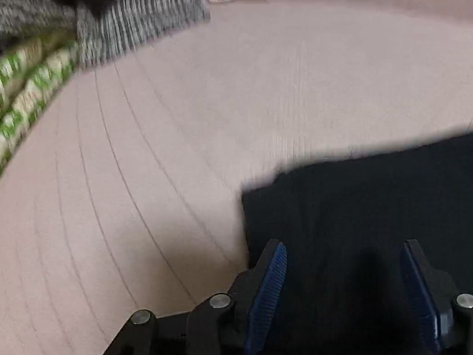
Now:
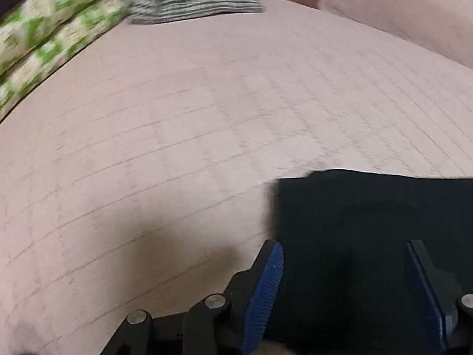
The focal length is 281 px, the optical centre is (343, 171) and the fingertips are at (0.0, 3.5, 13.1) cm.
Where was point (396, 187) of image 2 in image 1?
[377, 166]
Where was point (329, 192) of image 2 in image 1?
[305, 187]
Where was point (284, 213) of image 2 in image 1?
[259, 221]
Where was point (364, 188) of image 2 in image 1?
[344, 173]
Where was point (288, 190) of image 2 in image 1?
[254, 200]
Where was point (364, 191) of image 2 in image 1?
[344, 177]
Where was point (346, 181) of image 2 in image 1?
[319, 174]
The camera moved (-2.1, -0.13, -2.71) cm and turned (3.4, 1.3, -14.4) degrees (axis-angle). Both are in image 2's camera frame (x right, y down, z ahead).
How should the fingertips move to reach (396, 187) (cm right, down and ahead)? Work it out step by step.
Match in image 1: (377, 166)
Lens distortion: too large to triangulate
Estimated depth ≈ 23.0 cm
Right of the camera = (x - centre x) × depth / focal length = (396 - 343) × 23.0 / 281 = 4.3 cm
Down from the camera = (y - centre y) × depth / focal length = (187 - 171) × 23.0 / 281 = 1.3 cm
Offset = (right, down, depth) - fingertips = (4.3, 1.3, 23.0) - (0.0, 3.5, 13.1) = (4.3, -2.2, 9.9) cm
Would the fingertips close on that exact spot? no
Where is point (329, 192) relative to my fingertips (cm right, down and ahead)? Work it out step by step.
Match in image 1: (305, 187)
Lens distortion: small
With the camera's turn undone = (305, 187) rotated by (-3.4, -1.3, 14.4) degrees = (293, 193)
Shift in x = 293 - 329 = -36 px
Pixels from centre = 293 - 343 = -50 px
Depth = (focal length × move right - pixels from centre × move ahead) / shift = (281 × (-2.1) - (-50) × (-2.71)) / (-36) = (-590.1 - 135.5) / (-36) = -725.6 / (-36) = 20.2 cm
Right of the camera = (x - centre x) × depth / focal length = (329 - 343) × 20.2 / 281 = -1.0 cm
Down from the camera = (y - centre y) × depth / focal length = (192 - 171) × 20.2 / 281 = 1.5 cm
Offset = (right, down, depth) - fingertips = (-1.0, 1.5, 20.2) - (0.0, 3.5, 13.1) = (-1.0, -2.0, 7.1) cm
Would the fingertips close on that exact spot? no
